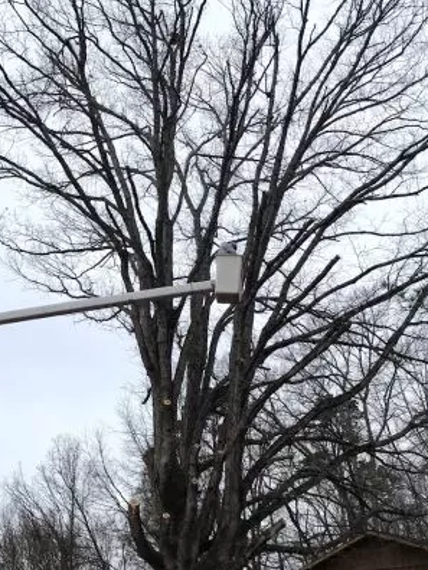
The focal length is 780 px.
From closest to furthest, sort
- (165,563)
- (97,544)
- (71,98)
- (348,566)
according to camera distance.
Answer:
(165,563) < (71,98) < (348,566) < (97,544)

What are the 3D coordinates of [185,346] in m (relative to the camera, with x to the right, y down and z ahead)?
(-0.54, 1.15, 14.64)

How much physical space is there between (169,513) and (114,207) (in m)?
6.07

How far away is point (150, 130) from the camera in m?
16.1

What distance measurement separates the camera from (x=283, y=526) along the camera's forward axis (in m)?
12.5

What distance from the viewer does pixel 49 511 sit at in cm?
4815

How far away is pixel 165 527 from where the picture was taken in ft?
42.7

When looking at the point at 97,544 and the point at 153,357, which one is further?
the point at 97,544

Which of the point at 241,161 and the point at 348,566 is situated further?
the point at 348,566

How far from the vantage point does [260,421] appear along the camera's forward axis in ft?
56.3

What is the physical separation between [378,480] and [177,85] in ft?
28.5

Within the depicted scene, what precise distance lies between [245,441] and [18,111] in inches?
300

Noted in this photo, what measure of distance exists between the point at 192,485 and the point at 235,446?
981 millimetres

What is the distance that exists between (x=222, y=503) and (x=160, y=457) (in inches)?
51.0

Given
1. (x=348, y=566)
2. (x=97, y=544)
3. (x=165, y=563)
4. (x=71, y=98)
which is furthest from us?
(x=97, y=544)

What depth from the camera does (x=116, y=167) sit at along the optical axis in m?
15.3

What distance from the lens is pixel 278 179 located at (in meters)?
15.0

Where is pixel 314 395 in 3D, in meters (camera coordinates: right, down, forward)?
(2.06, 2.26, 16.00)

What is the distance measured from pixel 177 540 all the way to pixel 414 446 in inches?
209

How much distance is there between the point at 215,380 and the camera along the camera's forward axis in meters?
16.1

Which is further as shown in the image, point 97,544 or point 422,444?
point 97,544

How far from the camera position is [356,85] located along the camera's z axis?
1616 cm

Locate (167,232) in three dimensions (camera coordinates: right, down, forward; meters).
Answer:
(-0.90, -1.02, 15.26)
